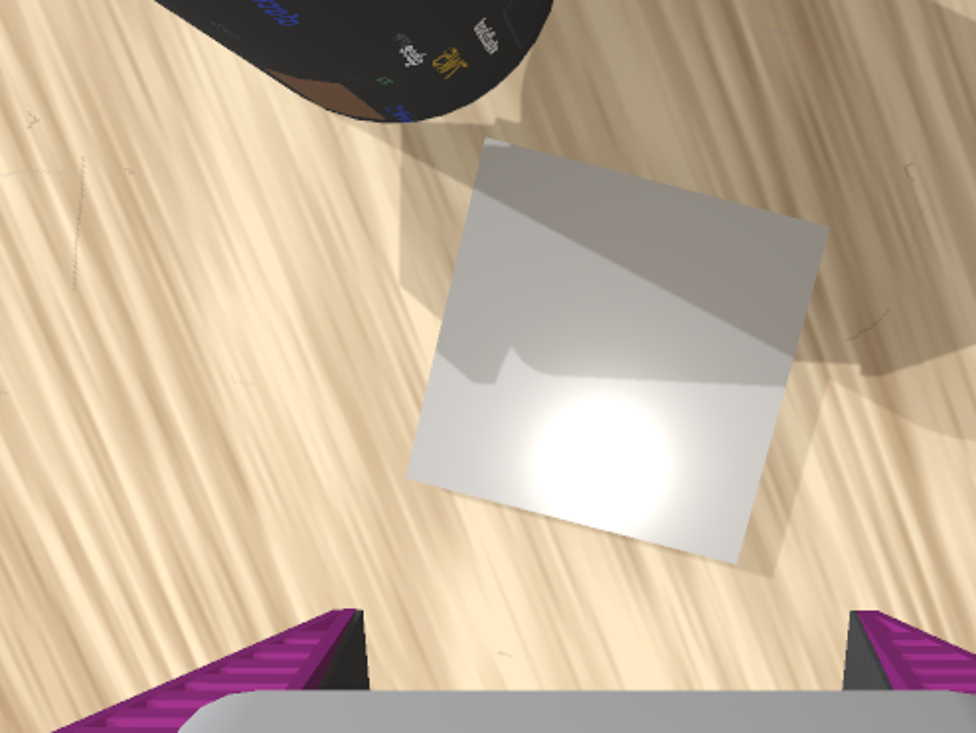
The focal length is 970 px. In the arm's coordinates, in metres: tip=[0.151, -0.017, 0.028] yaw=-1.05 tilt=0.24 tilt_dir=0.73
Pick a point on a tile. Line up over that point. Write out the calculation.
Tile: pixel (615, 350)
Spot straight below the gripper: (623, 552)
Error right in the picture ≈ -0.001 m
Error up in the picture ≈ 0.046 m
Picture right, in the arm's axes = (cos(yaw), sin(yaw)) = (cos(-1.05), sin(-1.05)) = (0.498, -0.867)
Picture up, in the arm's axes = (-sin(yaw), cos(yaw)) = (0.867, 0.498)
Move = error right × picture right + error up × picture up = -0.001 × (0.498, -0.867) + 0.046 × (0.867, 0.498) = (0.039, 0.024) m
Goal = tip + move = (0.151, -0.017) + (0.039, 0.024) = (0.190, 0.007) m
Length of the move = √(0.039² + 0.024²) = 0.046 m
Lined up to begin with (within 0.02 m)? 0.046 ≥ 0.02, so no
